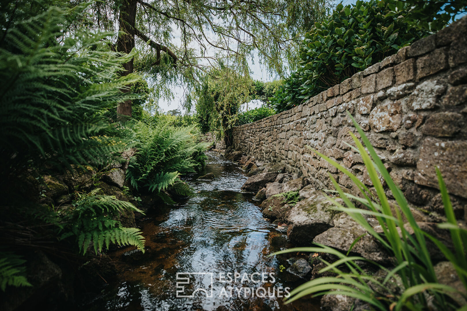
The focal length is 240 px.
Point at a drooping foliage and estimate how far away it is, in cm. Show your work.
Pixel: (99, 223)
Endpoints: (63, 214), (140, 232)
Size in the image = √((140 − 63)² + (232 − 214)²) = 79 px
Real size ≈ 47.4 cm
Distance = focal length × real size ÷ size in the image = 240 × 47.4 ÷ 79 = 144.0 cm
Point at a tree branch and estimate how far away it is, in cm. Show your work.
Pixel: (157, 47)
Endpoints: (134, 30), (176, 62)
Size in the image = √((176 − 134)² + (62 − 30)²) = 53 px
Real size ≈ 86.3 cm
Distance = focal length × real size ÷ size in the image = 240 × 86.3 ÷ 53 = 390.8 cm
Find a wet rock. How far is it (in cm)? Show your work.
Pixel: (349, 236)
Endpoints: (329, 229), (387, 254)
Size in the image = √((387 − 329)² + (254 − 229)²) = 63 px
Real size ≈ 43.6 cm
Distance = focal length × real size ÷ size in the image = 240 × 43.6 ÷ 63 = 166.1 cm
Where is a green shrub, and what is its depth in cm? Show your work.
Pixel: (165, 158)
Endpoints: (139, 189), (190, 126)
Size in the image = √((190 − 139)² + (189 − 126)²) = 81 px
Real size ≈ 106.7 cm
Distance = focal length × real size ÷ size in the image = 240 × 106.7 ÷ 81 = 316.1 cm
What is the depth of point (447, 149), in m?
1.197
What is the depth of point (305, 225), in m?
1.967
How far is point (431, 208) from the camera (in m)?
1.274
